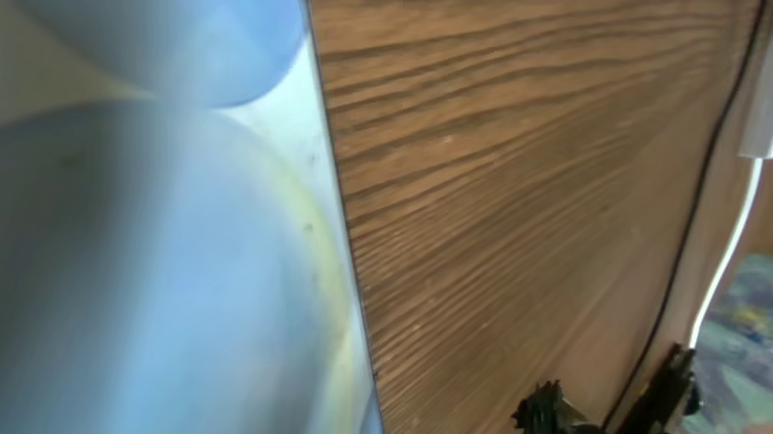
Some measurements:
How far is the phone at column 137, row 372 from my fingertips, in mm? 44
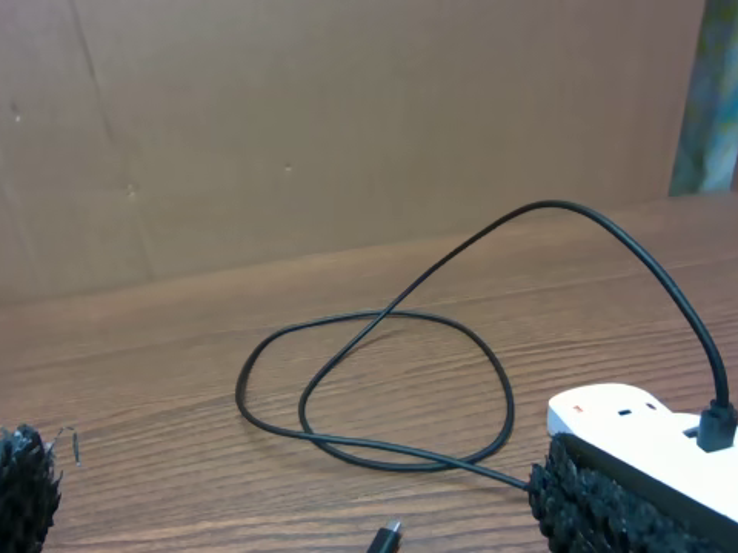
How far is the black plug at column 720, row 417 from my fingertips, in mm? 136
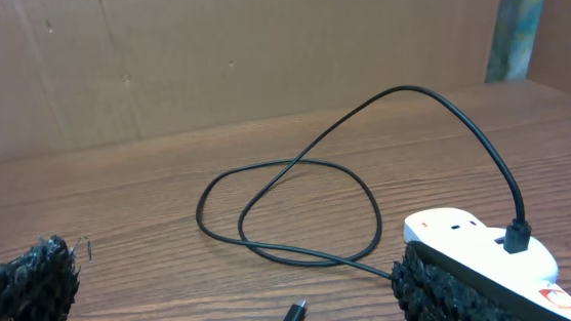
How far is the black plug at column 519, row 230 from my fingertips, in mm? 136
